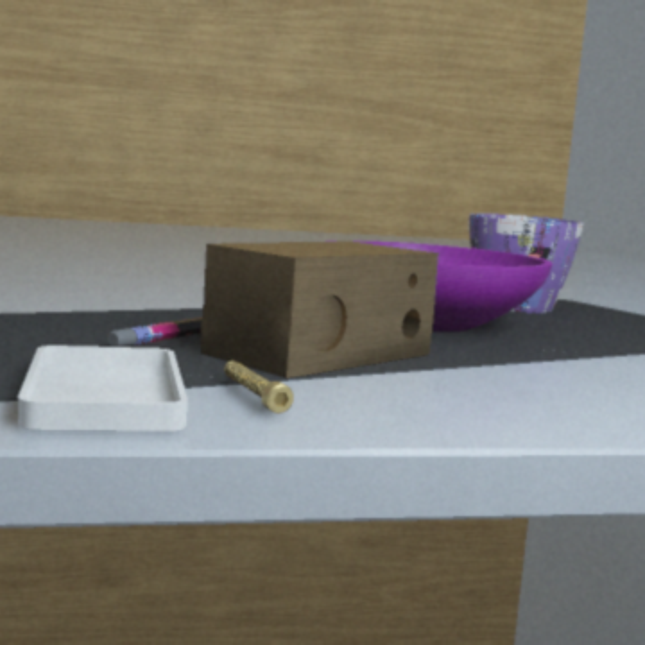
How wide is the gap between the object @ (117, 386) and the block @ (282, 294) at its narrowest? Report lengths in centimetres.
4
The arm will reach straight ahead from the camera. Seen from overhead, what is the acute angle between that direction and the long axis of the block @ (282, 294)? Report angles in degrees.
42
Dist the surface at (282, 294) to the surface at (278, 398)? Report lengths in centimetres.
8
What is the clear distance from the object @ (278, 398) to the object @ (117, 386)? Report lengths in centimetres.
2
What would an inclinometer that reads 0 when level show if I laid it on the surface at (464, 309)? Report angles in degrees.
40
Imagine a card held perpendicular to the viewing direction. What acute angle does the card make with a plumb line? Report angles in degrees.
9
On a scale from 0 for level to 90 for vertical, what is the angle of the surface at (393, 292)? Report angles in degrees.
90
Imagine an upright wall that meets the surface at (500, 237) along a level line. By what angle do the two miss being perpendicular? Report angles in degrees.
82
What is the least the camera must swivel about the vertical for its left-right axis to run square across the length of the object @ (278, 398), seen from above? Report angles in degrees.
27
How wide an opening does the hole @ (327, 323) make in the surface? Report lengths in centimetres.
3
